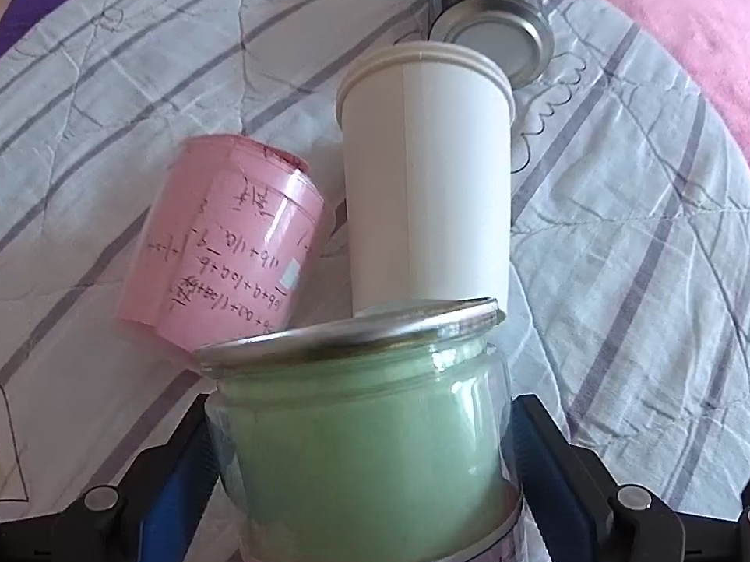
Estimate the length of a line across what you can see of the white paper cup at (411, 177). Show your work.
True span ≈ 5.9 cm
Endpoints: (344, 177), (511, 179)
Span in pixels = √((511 - 344)² + (179 - 177)²) = 167 px
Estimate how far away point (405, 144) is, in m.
0.154
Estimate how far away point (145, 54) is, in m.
0.255
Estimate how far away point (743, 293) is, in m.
0.192
